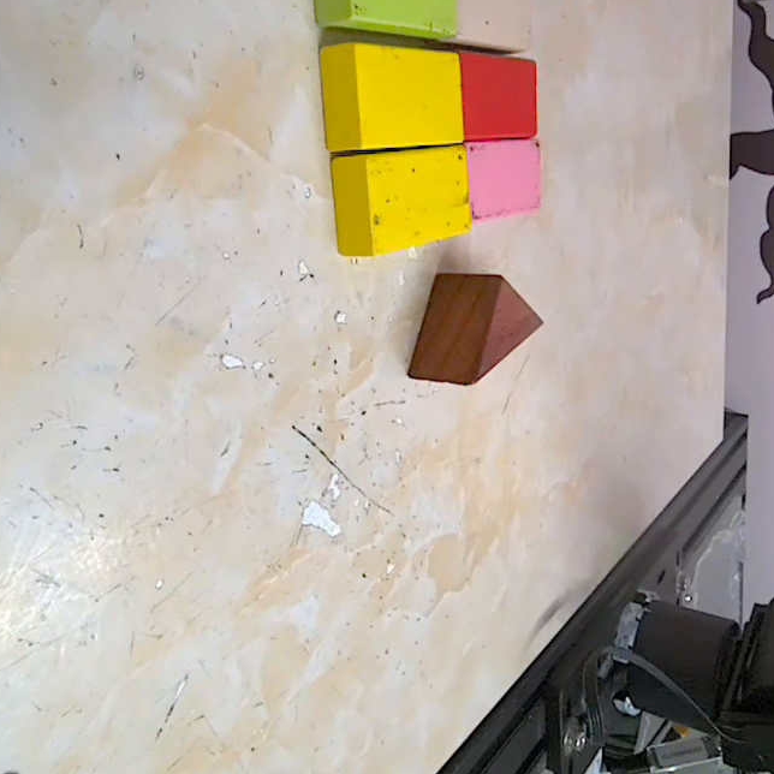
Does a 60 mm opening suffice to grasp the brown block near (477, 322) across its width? yes
